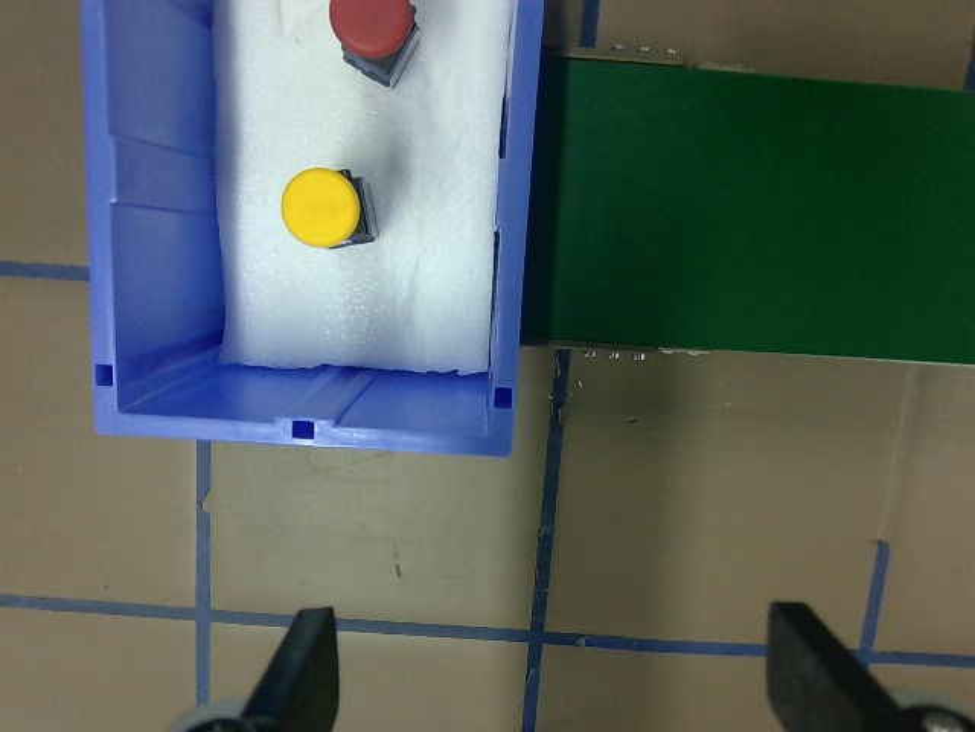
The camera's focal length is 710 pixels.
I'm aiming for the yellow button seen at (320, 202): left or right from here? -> Left
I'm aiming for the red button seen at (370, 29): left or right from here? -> Left
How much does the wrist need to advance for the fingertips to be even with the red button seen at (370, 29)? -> 19.4 cm
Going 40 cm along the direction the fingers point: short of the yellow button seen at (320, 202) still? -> Nope
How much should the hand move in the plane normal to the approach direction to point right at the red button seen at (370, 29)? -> Left 7.1 cm, up 19.6 cm
